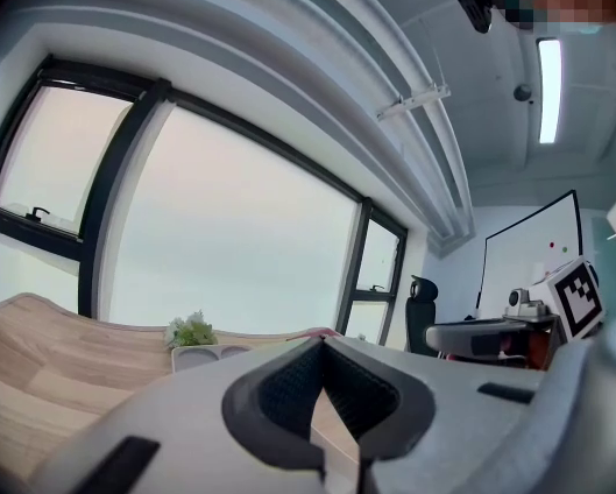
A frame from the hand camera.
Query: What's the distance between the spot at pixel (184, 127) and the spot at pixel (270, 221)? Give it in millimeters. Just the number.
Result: 709
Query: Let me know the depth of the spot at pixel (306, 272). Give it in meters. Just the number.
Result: 1.227
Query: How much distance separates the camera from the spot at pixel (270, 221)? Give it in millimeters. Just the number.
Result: 1046
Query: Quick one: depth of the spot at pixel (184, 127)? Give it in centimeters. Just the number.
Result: 71.0
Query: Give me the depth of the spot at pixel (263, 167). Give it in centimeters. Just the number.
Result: 99.1
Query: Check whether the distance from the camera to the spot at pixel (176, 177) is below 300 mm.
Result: no
